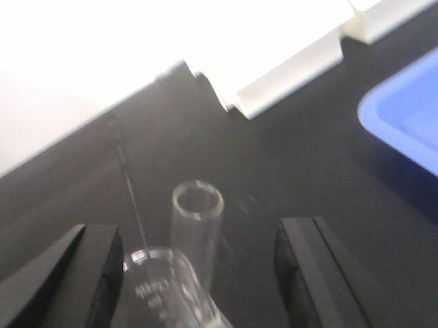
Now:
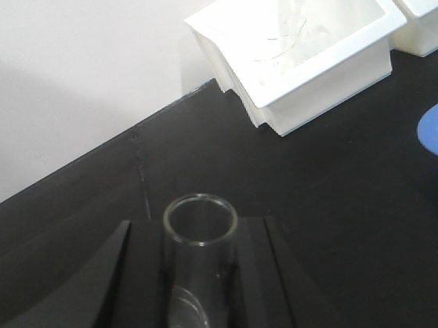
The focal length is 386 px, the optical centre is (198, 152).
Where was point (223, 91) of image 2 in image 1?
[194, 75]
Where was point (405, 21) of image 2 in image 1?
[353, 15]
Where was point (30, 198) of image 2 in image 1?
[12, 182]
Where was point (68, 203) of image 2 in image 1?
[51, 185]
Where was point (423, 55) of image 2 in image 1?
[370, 43]
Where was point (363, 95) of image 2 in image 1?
[318, 80]
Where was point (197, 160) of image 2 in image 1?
[172, 141]
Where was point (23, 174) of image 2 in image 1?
[4, 159]
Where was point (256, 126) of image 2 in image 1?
[226, 110]
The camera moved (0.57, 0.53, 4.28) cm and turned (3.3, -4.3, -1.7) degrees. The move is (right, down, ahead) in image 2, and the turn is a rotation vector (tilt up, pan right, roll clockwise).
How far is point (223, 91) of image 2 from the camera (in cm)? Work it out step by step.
In image 1: (194, 75)
Lens distortion: small
Corrected for the turn = (194, 75) rotated by (-3.3, 4.3, 1.7) degrees = (225, 98)
Disparity in y = 98 - 91 = 7 px, too small to triangulate
Depth by eye ≈ 57.3 cm
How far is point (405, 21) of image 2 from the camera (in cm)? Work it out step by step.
In image 1: (353, 15)
Lens distortion: small
Corrected for the turn = (353, 15) rotated by (-3.3, 4.3, 1.7) degrees = (388, 41)
Disparity in y = 41 - 21 = 20 px
Pixels from centre = 41 - 152 = -111 px
Depth = (focal length * move down - pixels from centre * move ahead) / disparity = (386 * 0.53 - (-111) * 4.28) / 20 = (204.58 - (-475.08)) / 20 = 679.66 / 20 = 34.0 cm
